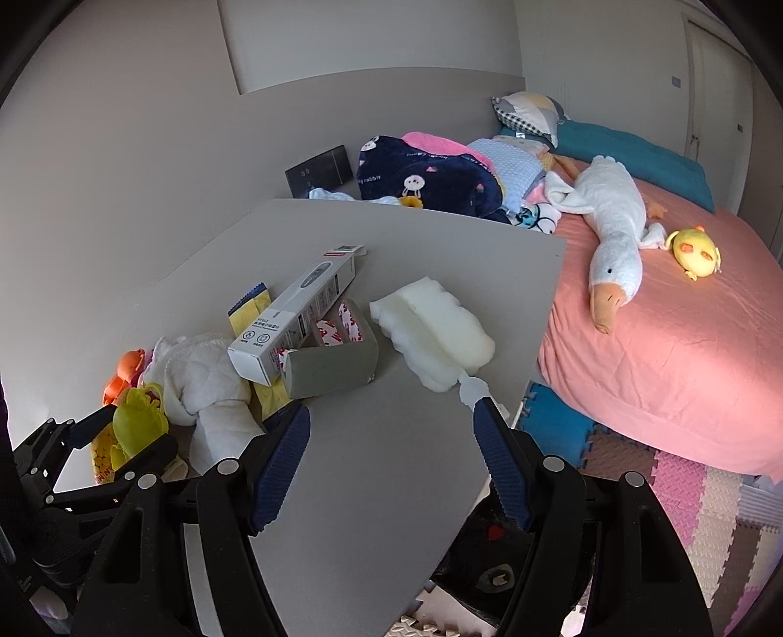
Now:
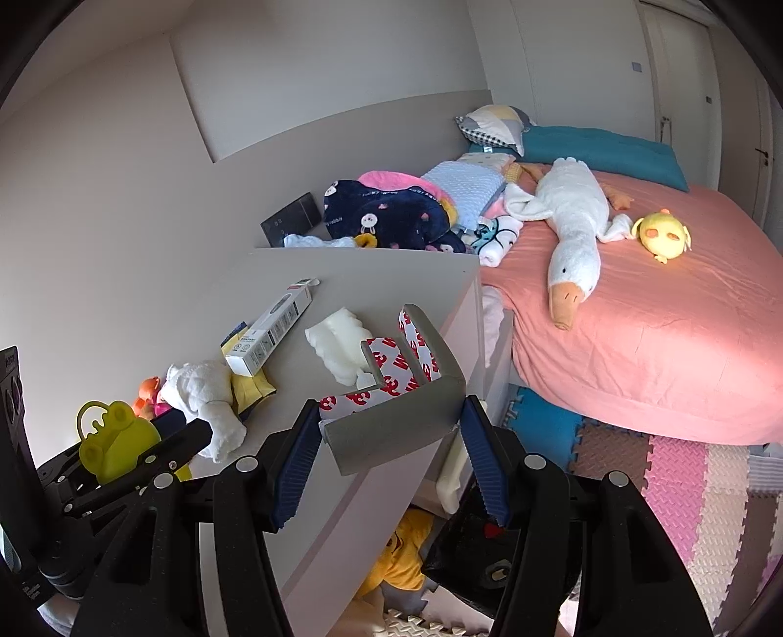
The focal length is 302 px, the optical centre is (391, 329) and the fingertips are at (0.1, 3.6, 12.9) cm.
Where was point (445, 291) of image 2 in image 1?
[540, 275]
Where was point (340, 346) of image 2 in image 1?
[431, 334]
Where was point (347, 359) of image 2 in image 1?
[444, 354]
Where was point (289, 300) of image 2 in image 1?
[329, 271]
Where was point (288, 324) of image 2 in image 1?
[325, 306]
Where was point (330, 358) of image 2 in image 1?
[418, 351]
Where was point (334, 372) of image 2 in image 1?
[423, 371]
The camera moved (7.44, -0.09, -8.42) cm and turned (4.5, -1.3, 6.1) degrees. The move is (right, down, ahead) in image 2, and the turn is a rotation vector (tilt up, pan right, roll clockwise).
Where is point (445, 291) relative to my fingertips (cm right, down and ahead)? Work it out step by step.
In image 1: (540, 275)
Lens distortion: too large to triangulate
Estimated depth ≈ 32.6 cm
Right of the camera = (x - centre x) * depth / focal length = (445 - 391) * 32.6 / 302 = 5.8 cm
Down from the camera = (y - centre y) * depth / focal length = (291 - 329) * 32.6 / 302 = -4.1 cm
From the fingertips = (right, down, depth) - fingertips = (5.8, -4.1, 32.6) - (0.1, 3.6, 12.9) = (5.7, -7.7, 19.7) cm
Between the fingers? no
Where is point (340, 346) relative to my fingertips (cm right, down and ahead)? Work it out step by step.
In image 1: (431, 334)
Lens distortion: small
Corrected for the turn = (431, 334) rotated by (-4.5, 1.3, -6.1) degrees = (440, 353)
Shift in x = 440 - 340 = 100 px
Pixels from centre = 440 - 391 = 49 px
Depth = (focal length * move right - pixels from centre * move ahead) / shift = (302 * 7.44 - 49 * (-8.42)) / 100 = (2246.88 - (-412.58)) / 100 = 2659.46 / 100 = 26.6 cm
Right of the camera = (x - centre x) * depth / focal length = (340 - 391) * 26.6 / 302 = -4.5 cm
Down from the camera = (y - centre y) * depth / focal length = (346 - 329) * 26.6 / 302 = 1.5 cm
From the fingertips = (right, down, depth) - fingertips = (-4.5, 1.5, 26.6) - (0.1, 3.6, 12.9) = (-4.6, -2.1, 13.7) cm
Between the fingers? no
